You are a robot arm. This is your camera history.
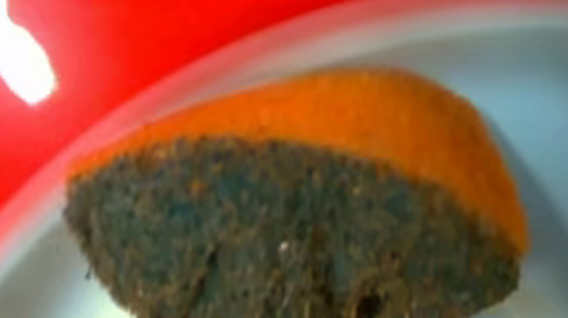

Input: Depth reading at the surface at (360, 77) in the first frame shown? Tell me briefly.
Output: Its depth is about 0.081m.
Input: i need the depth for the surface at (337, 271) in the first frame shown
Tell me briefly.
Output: It's about 0.070m away.
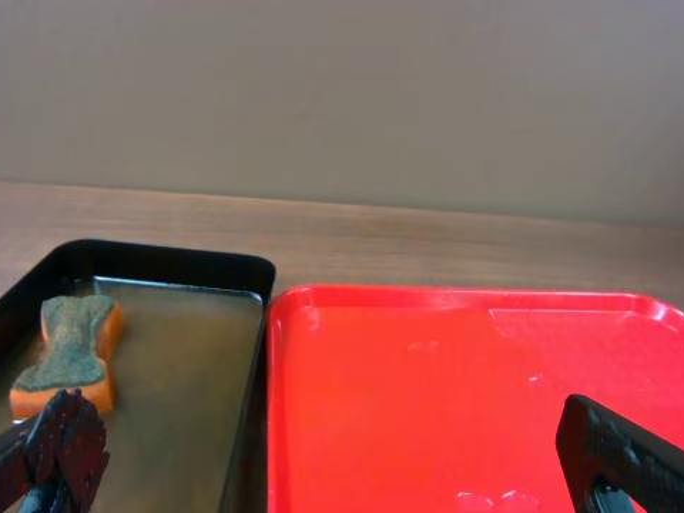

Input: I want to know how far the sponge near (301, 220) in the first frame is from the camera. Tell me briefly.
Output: Looks like 0.068m.
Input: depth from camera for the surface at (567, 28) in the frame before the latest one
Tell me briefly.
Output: I'd estimate 0.087m.
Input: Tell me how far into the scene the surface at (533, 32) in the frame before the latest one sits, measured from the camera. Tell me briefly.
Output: The surface at (533, 32) in the frame before the latest one sits about 0.087m away.
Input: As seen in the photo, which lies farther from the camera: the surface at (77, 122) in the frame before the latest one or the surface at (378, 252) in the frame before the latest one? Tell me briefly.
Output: The surface at (77, 122) in the frame before the latest one is further.
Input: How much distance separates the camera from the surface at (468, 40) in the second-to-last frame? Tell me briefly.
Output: Around 0.088m.
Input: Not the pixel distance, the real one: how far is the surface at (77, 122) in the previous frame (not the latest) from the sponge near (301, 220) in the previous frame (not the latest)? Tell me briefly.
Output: Somewhere around 0.040m.
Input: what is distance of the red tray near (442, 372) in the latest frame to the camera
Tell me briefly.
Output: It's roughly 0.359m from the lens.
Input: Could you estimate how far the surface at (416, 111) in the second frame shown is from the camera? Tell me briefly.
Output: 0.589m or so.
